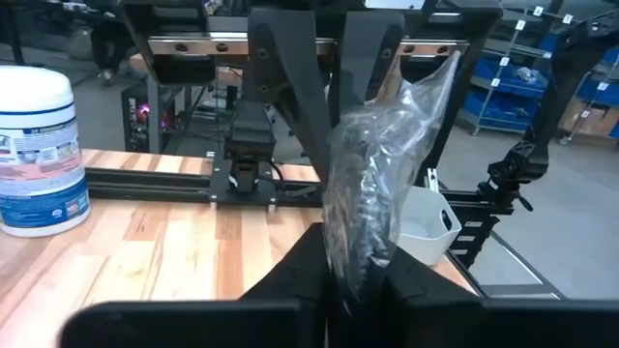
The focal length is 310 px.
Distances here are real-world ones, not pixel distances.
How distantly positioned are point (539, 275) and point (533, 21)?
13.115 feet

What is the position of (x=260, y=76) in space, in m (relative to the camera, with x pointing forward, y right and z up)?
(0.160, -0.026, 0.051)

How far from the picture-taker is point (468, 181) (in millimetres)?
3119

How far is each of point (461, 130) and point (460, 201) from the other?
4.678 m

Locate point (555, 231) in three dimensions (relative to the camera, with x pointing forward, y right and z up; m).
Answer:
(2.546, 2.005, -0.446)

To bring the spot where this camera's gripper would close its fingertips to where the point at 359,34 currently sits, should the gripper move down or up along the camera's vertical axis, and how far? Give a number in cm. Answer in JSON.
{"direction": "up", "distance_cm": 8.6}

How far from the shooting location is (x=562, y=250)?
2290 millimetres

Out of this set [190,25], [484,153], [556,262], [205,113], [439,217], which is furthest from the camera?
[484,153]

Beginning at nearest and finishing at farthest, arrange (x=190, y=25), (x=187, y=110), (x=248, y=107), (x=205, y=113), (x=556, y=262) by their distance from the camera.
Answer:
1. (x=190, y=25)
2. (x=248, y=107)
3. (x=556, y=262)
4. (x=187, y=110)
5. (x=205, y=113)

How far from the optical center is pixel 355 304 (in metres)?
0.070

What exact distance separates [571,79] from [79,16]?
4.585 metres

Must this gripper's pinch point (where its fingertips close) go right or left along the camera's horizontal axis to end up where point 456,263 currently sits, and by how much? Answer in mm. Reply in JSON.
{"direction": "right", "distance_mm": 248}

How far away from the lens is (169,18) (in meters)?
0.150

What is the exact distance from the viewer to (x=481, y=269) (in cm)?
194.1

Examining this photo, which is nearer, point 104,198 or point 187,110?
point 104,198

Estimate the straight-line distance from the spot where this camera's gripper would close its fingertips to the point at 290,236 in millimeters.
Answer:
446

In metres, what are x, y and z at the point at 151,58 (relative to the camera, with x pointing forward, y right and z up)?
(0.162, -0.084, 0.062)

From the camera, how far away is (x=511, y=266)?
6.652 ft

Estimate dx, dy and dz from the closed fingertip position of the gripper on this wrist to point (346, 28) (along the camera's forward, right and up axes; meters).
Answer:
(0.035, 0.006, 0.088)

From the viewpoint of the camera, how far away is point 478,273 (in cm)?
190.8

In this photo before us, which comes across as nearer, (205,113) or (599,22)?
(599,22)

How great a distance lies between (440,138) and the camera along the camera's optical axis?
24.45 inches

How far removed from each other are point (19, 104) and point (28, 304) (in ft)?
0.756

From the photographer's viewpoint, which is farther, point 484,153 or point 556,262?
point 484,153

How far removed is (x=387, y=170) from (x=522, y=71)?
560.9 centimetres

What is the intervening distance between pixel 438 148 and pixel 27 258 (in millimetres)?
686

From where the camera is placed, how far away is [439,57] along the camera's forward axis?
0.602 feet
